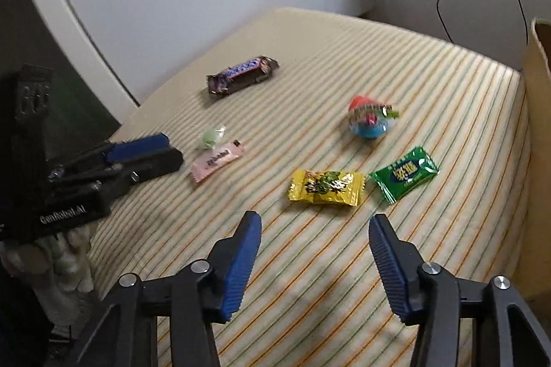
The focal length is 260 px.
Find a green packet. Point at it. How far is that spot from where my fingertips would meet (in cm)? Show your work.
Where the fingertips would meet: at (314, 224), depth ≈ 12.9 cm
Green packet: at (405, 172), depth ≈ 16.1 cm
Ahead = object depth - fingertip depth = 16.1 - 12.9 = 3.2 cm
Right of the fingertips ≈ 6.1 cm
Down from the fingertips ≈ -2.5 cm
Distance = √(ahead² + right² + down²) = √(3.2² + 6.1² + (-2.5)²) = 7.3 cm
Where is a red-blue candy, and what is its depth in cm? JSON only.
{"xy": [371, 119], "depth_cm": 17.7}
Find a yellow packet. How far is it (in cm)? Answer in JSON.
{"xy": [326, 186], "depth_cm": 16.4}
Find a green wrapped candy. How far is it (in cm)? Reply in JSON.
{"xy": [211, 136], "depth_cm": 22.9}
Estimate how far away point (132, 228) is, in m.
0.183
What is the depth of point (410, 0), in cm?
49.9
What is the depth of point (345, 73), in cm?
24.2
